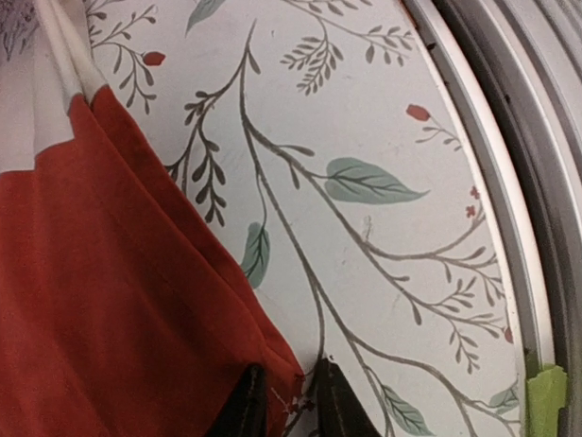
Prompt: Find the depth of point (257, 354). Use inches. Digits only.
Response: 3.6

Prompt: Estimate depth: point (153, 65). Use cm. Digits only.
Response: 11.1

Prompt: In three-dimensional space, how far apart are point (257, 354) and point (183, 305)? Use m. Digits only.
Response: 0.028

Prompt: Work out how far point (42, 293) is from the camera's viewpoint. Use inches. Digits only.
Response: 3.9

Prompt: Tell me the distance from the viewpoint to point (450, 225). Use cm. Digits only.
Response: 9.8

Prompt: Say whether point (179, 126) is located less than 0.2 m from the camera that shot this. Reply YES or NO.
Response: YES.

